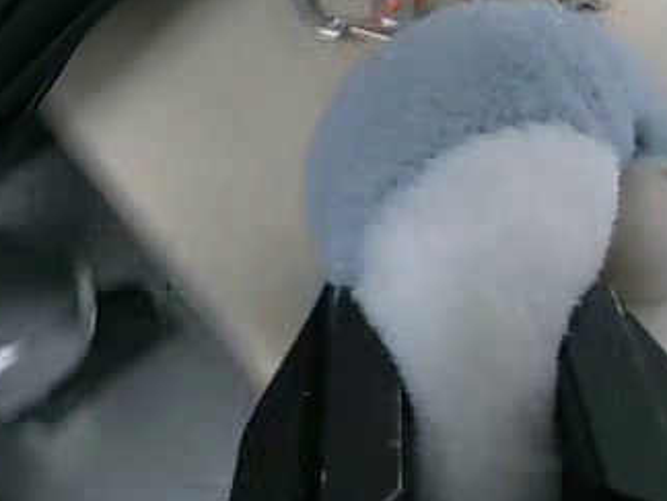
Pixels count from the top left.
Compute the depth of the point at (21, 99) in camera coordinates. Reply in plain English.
The range from the camera to the point at (21, 99) is 12.5 centimeters.
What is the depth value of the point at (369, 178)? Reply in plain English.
In this image, the depth of the point at (369, 178) is roughly 8.2 centimeters.
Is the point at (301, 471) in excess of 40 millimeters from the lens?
yes
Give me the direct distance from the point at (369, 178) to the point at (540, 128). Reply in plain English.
The estimated distance from the point at (540, 128) to the point at (369, 178) is 1.8 centimeters.
